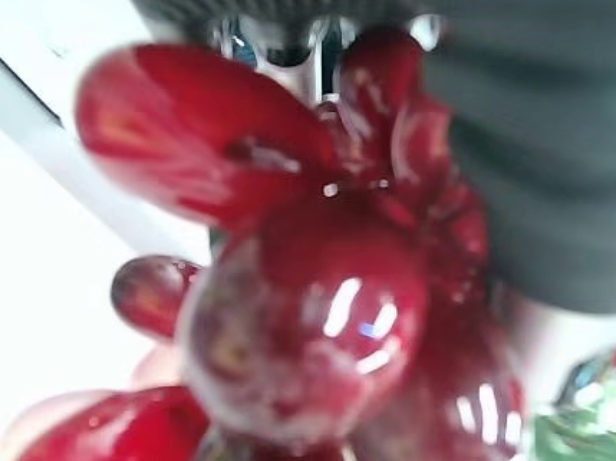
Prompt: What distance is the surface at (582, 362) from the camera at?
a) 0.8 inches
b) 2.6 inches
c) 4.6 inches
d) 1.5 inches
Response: b)

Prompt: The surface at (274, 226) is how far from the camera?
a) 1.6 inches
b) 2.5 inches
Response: b)

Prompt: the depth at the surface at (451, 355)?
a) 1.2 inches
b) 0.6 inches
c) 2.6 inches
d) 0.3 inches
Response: c)

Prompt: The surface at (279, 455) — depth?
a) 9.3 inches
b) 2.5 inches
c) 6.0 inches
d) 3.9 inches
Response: b)

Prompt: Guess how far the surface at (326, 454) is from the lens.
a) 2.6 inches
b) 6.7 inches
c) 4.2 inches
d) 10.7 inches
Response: a)

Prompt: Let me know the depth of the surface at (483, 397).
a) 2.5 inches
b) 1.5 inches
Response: a)

